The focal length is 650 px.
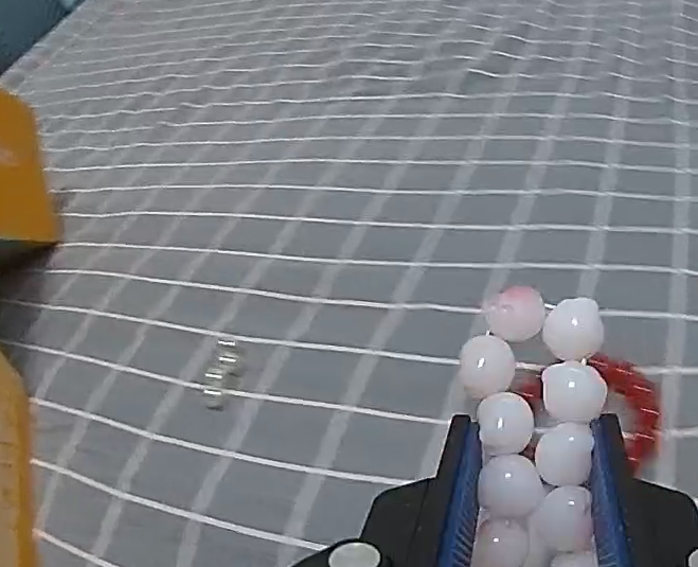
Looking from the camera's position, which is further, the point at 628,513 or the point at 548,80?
the point at 548,80

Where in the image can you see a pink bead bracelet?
(533, 500)

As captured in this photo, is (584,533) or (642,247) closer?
(584,533)

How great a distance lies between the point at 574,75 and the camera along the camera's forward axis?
0.53 metres

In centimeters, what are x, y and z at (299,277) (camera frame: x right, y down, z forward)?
(-3.1, -0.4, 39.8)

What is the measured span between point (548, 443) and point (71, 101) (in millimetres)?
816

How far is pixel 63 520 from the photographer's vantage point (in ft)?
0.98

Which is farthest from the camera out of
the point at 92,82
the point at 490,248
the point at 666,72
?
the point at 92,82

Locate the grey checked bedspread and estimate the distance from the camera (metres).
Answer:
(419,98), 0.549 metres

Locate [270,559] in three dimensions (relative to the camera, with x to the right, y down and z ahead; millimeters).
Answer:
(-38, 114, 258)

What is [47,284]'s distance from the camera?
0.46 metres

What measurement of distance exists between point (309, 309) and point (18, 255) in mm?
285

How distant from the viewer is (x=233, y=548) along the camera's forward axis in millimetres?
266

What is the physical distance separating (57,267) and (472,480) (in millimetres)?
452

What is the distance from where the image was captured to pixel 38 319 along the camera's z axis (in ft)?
1.40

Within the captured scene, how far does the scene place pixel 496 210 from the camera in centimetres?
40.5

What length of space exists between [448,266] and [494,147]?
13.7cm

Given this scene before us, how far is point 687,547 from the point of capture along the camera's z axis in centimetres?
7.1

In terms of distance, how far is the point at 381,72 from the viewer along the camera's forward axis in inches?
23.88
